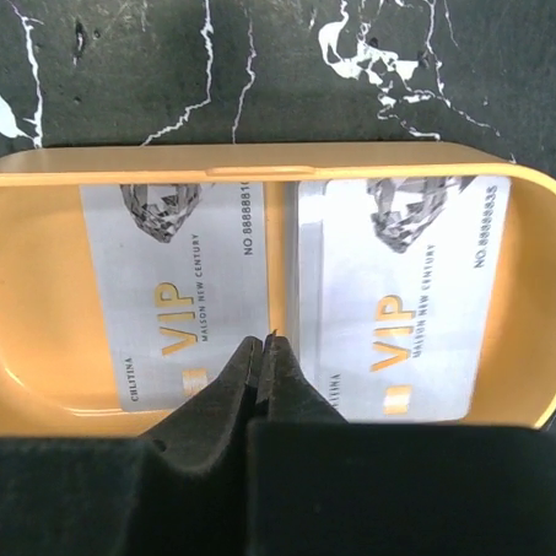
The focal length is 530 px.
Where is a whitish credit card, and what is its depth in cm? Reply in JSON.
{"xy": [399, 236], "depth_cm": 15.0}
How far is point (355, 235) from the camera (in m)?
0.148
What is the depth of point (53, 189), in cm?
15.5
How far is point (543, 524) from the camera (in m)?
0.030
